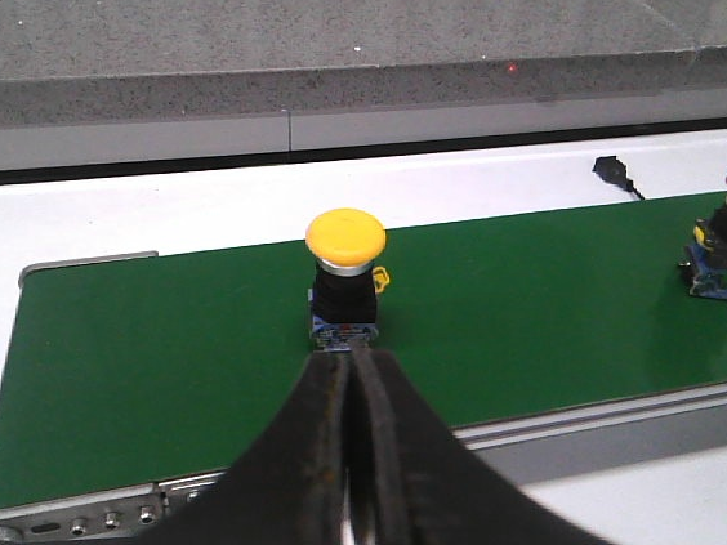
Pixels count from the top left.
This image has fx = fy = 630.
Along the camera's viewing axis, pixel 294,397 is 10.0 centimetres out.
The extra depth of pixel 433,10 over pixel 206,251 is 21.7 centimetres.
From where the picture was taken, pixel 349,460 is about 11.1 centimetres away.
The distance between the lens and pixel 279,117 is 54.9 centimetres.
